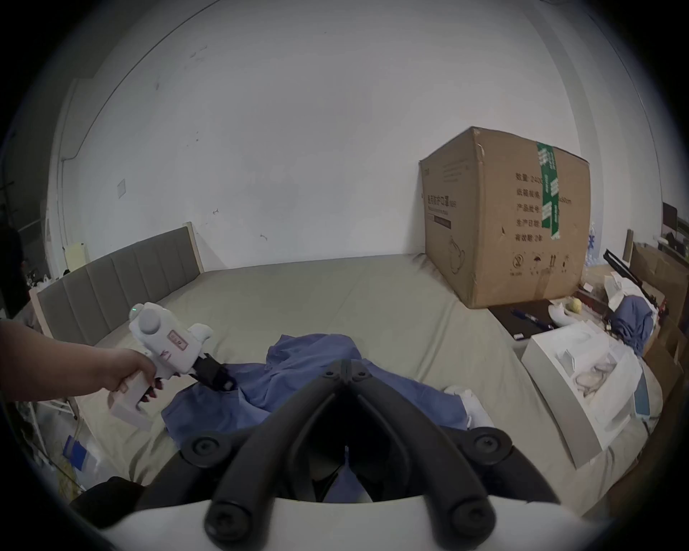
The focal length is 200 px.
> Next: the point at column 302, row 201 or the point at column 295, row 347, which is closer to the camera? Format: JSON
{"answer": "point at column 295, row 347"}
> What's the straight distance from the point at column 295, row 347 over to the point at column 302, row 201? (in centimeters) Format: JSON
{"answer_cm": 86.2}
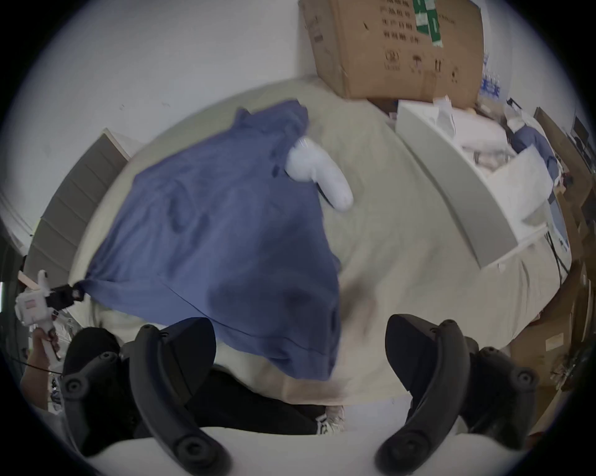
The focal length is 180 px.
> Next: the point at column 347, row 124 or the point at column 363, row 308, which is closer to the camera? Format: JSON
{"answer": "point at column 363, row 308"}
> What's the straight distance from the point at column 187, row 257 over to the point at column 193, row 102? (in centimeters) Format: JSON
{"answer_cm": 111.2}
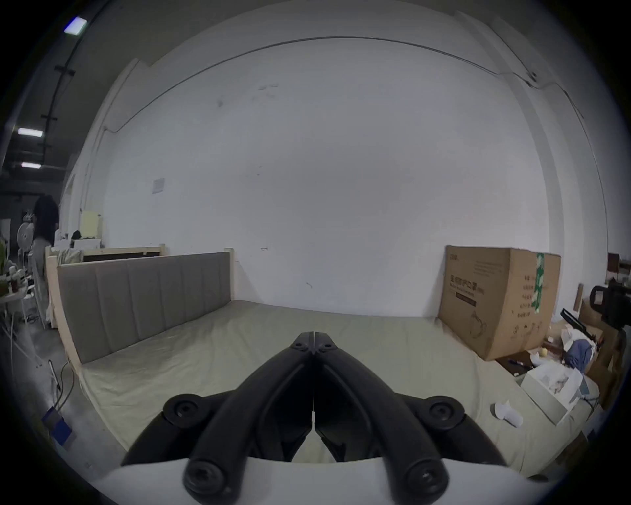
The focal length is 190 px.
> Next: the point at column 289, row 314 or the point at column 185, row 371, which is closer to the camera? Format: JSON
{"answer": "point at column 185, row 371"}
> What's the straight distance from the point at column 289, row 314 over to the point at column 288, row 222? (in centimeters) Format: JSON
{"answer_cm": 59.8}
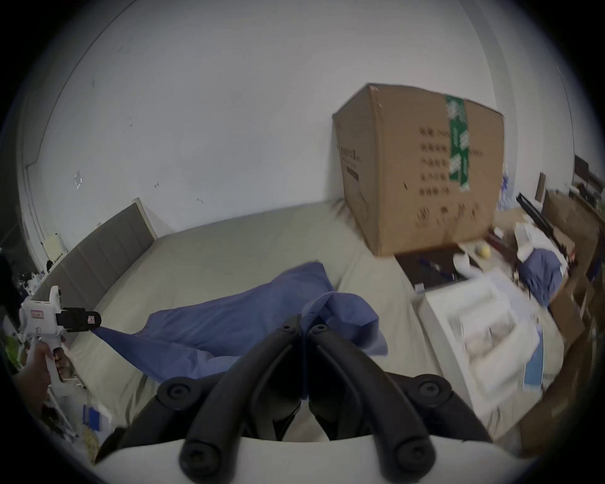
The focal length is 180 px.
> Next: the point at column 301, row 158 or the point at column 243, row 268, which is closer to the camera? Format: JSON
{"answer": "point at column 243, row 268"}
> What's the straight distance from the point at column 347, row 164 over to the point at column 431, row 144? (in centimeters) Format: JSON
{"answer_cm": 44.4}
